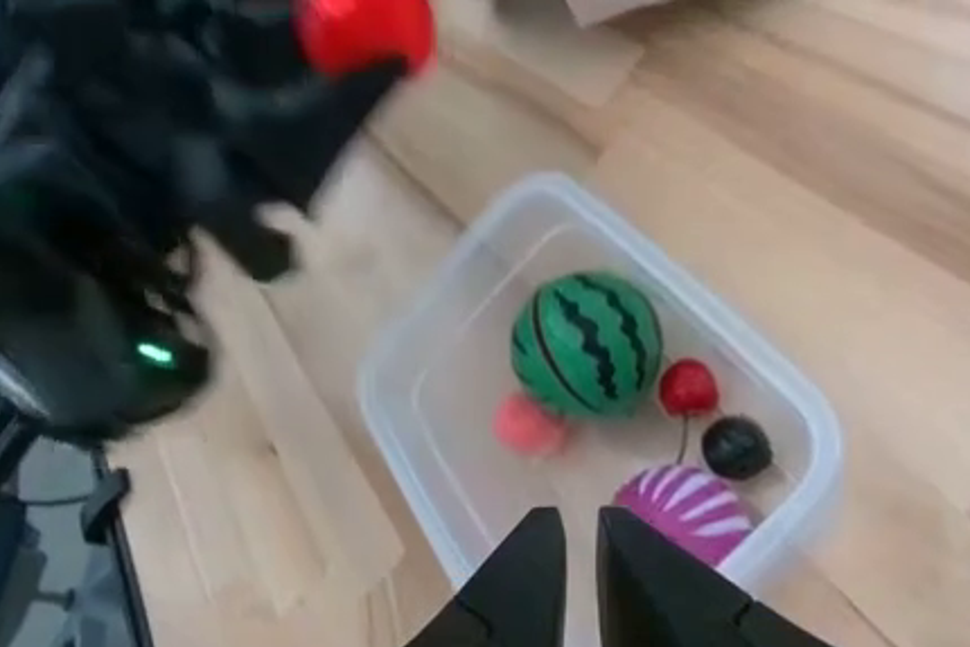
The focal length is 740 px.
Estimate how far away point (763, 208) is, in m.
0.322
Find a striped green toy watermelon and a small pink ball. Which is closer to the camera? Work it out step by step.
Striped green toy watermelon: at (585, 325), depth ≈ 27.5 cm
Small pink ball: at (531, 431), depth ≈ 32.4 cm
Compare the depths: 27.5 < 32.4
Answer: striped green toy watermelon
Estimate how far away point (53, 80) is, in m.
0.279
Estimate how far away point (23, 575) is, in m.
1.573
